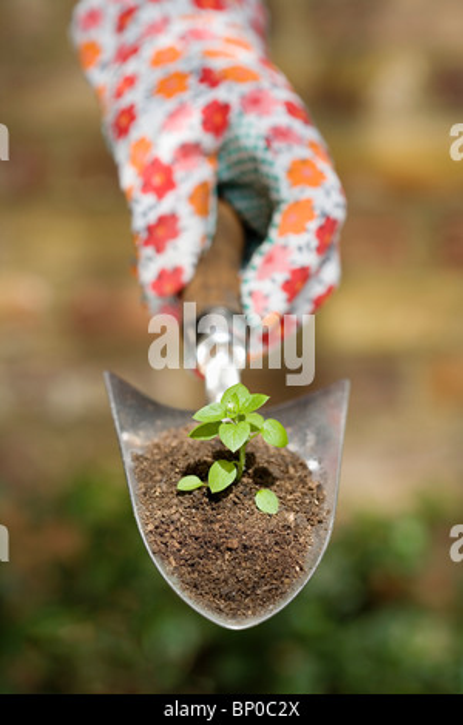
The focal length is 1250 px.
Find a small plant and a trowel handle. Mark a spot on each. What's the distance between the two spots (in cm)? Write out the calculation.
Small plant: at (235, 440), depth ≈ 41.4 cm
Trowel handle: at (218, 309), depth ≈ 46.8 cm
Offset in the image plane ≈ 4.6 cm
Depth offset = 46.8 - 41.4 = 5.4 cm
Total distance = √(offset in the image plane² + depth offset²) = √(4.6² + 5.4²) = 7.1 cm
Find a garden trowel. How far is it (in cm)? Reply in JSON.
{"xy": [219, 375], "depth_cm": 45.0}
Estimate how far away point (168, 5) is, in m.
0.551
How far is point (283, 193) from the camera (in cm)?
48.8
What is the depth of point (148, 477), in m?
0.434
